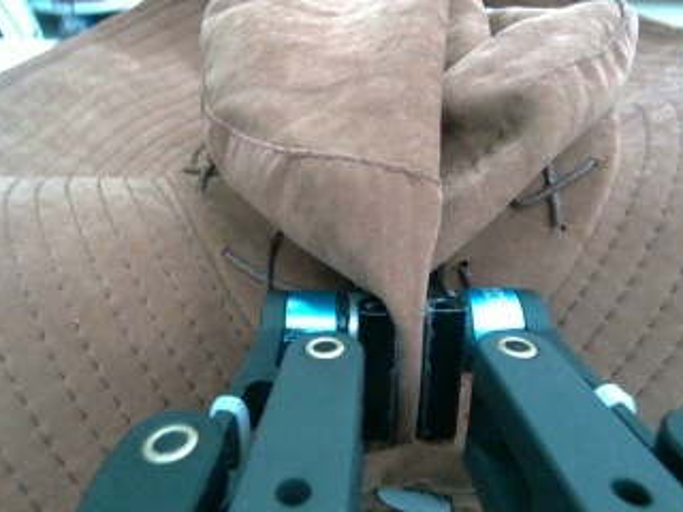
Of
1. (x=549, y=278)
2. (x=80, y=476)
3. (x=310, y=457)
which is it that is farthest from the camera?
(x=549, y=278)

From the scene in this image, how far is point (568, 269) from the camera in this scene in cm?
15.0

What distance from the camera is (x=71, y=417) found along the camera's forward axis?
0.117 metres

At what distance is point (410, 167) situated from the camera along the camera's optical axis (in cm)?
8.4

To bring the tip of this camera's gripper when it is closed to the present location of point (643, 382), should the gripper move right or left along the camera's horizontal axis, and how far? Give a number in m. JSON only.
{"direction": "right", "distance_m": 0.069}

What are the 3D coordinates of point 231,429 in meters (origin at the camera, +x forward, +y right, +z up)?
(0.064, -0.015, -0.024)

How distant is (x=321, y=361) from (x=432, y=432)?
1.39 inches

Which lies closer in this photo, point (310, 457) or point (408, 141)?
point (310, 457)

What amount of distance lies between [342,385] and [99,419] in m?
0.088

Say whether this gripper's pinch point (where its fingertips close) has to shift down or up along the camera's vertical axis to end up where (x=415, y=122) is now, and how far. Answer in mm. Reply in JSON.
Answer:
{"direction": "up", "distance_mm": 32}

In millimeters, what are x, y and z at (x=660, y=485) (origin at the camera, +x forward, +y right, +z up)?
(49, 34, -24)

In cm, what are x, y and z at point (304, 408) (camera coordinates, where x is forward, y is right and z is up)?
(6.1, -0.5, -2.0)

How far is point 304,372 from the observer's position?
0.068m

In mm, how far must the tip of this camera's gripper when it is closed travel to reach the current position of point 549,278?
67

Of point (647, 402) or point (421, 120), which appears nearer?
point (421, 120)

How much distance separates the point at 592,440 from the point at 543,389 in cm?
1.0

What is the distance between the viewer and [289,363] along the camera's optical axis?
0.229 ft

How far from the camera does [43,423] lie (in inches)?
4.44

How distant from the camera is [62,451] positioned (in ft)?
0.366

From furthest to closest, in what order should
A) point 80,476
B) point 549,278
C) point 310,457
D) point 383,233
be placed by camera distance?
point 549,278
point 80,476
point 383,233
point 310,457

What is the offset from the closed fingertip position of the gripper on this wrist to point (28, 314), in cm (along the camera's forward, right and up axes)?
(1.5, -9.6, -1.0)

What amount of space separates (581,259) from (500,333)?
0.305ft

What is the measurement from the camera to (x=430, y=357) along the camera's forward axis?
8.7cm

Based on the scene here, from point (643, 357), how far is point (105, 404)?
0.475 ft

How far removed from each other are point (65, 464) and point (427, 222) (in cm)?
10.2

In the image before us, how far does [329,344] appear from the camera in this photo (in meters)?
0.076
